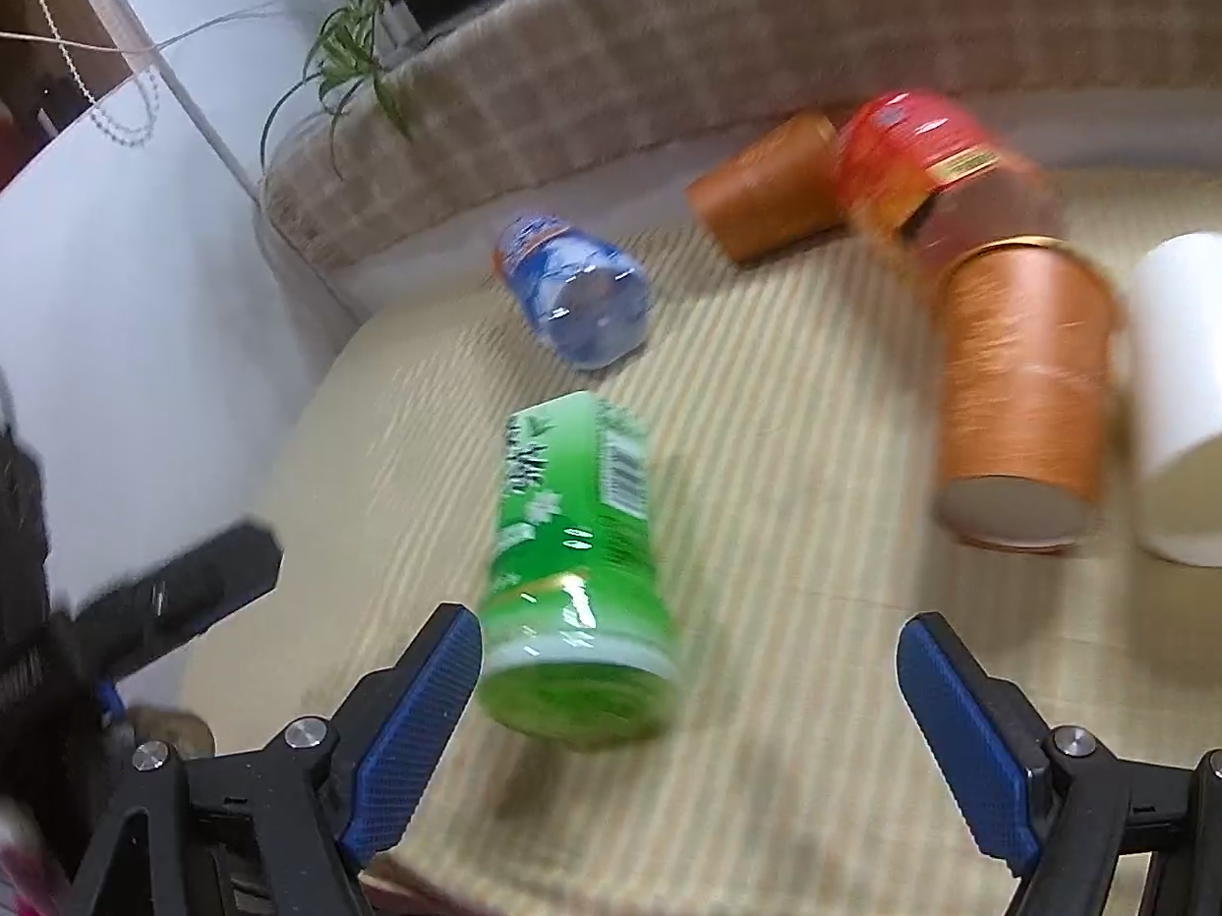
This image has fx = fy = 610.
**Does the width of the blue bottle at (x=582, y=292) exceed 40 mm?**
yes

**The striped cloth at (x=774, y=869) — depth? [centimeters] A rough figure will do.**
~15 cm

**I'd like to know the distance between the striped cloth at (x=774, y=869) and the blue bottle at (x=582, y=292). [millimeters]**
~263 mm

